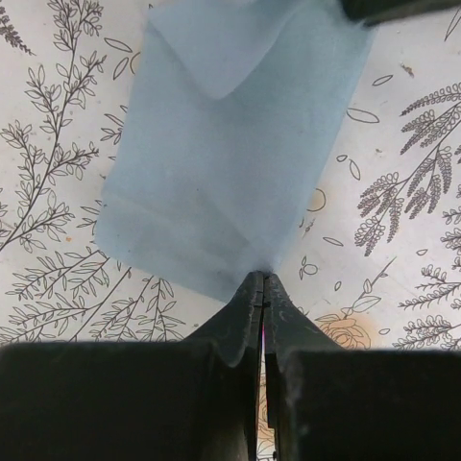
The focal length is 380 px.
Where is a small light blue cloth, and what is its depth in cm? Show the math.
Pixel: (243, 86)
Edges: (132, 94), (322, 167)
Size in the image = sqrt((322 - 132)^2 + (167 - 94)^2) = 204 px
Real size ≈ 7.4 cm
Distance = focal length * real size / size in the image = 380 * 7.4 / 204 = 13.8 cm
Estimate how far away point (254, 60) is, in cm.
13.0
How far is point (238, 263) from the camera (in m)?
0.15
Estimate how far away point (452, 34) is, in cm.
12.7
